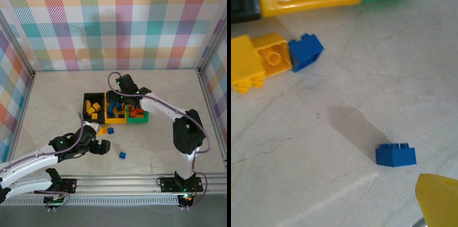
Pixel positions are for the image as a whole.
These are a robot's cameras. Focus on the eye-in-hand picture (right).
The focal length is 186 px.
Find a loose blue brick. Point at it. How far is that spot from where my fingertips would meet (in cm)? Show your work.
Where the fingertips would meet: at (323, 184), depth ≈ 9.3 cm
Loose blue brick: at (396, 155), depth ≈ 19.8 cm
Forward = object depth − fingertip depth = 19.8 − 9.3 = 10.5 cm
Right of the fingertips ≈ 7.9 cm
Down from the fingertips ≈ 0.9 cm
Total distance = √(forward² + right² + down²) = √(10.5² + 7.9² + 0.9²) = 13.2 cm
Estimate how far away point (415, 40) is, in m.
0.27
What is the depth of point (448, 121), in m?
0.27
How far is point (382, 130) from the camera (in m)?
0.23
